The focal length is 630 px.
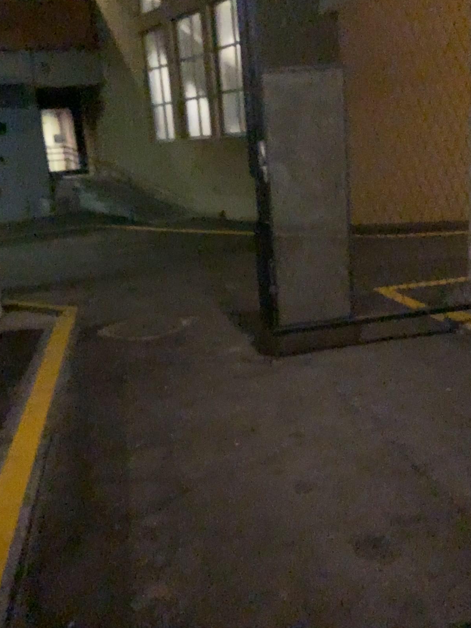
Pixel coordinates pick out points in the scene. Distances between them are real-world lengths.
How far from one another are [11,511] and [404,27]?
389cm

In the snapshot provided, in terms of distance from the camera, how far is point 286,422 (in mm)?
3558

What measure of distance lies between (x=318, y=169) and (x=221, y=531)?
270 centimetres

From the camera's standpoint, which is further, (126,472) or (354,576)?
(126,472)

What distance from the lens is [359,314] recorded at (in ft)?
15.7

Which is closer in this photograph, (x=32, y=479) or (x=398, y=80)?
(x=32, y=479)

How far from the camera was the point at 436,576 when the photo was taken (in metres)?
2.22

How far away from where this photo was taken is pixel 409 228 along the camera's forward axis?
4676 millimetres

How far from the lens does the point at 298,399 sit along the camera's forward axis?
12.7 feet

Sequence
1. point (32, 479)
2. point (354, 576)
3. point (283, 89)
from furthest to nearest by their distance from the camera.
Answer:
point (283, 89) > point (32, 479) > point (354, 576)

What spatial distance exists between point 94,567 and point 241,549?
0.57 meters

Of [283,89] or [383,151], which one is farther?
[383,151]

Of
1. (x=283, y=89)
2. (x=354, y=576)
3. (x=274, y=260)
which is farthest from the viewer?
(x=274, y=260)

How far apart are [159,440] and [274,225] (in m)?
1.78

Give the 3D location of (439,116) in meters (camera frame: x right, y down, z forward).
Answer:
(1.45, -1.41, 4.43)

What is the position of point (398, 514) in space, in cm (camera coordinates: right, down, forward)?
(67, 82, 261)

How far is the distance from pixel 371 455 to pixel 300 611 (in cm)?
113

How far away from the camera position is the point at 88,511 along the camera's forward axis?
2.84 metres

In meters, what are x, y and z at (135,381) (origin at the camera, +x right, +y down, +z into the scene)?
(-0.69, 0.47, 4.37)

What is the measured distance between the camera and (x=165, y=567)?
2.41 meters

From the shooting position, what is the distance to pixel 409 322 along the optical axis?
195 inches

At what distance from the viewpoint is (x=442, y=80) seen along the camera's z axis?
172 inches

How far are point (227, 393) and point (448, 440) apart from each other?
4.69 ft
